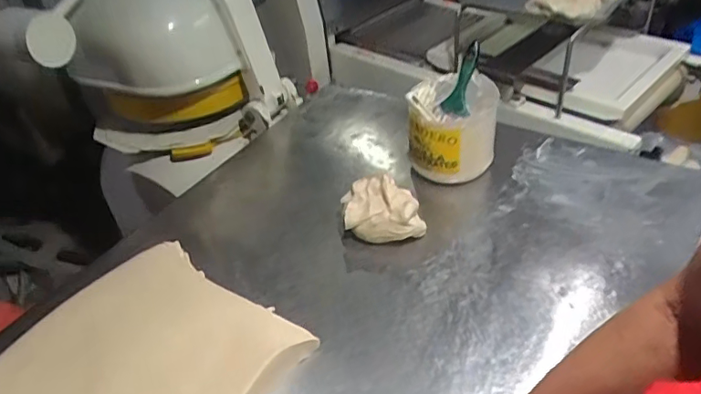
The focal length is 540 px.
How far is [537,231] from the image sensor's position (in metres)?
0.909

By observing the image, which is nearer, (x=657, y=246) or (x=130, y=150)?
(x=657, y=246)

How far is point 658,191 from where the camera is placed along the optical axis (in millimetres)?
965

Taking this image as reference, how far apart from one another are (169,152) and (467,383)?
90.0 centimetres

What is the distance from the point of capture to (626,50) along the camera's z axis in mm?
1394

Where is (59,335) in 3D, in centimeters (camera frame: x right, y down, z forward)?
(-40.8, 19.4, 75.5)

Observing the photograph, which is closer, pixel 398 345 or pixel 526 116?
pixel 398 345

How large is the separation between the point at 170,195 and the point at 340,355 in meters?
0.806

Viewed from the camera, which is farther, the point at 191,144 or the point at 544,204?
the point at 191,144

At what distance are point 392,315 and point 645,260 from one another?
412 millimetres

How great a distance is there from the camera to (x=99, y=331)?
772 mm

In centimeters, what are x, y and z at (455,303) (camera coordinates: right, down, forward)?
(15.8, 16.0, 80.7)

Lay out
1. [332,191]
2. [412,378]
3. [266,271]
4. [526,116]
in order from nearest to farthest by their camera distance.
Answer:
[412,378] < [266,271] < [332,191] < [526,116]

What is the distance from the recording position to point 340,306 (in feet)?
2.673

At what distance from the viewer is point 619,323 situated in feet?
1.501

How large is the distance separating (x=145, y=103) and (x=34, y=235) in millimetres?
961

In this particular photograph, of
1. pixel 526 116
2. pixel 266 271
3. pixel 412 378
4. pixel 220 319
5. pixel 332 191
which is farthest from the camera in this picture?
pixel 526 116

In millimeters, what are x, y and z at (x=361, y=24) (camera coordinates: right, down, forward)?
(38, -570, 1772)

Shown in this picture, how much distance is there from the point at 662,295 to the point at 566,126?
0.871 m

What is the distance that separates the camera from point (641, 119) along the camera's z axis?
4.302ft

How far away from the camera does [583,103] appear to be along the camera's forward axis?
1.272m

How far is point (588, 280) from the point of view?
0.821 meters

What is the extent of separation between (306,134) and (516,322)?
24.65 inches
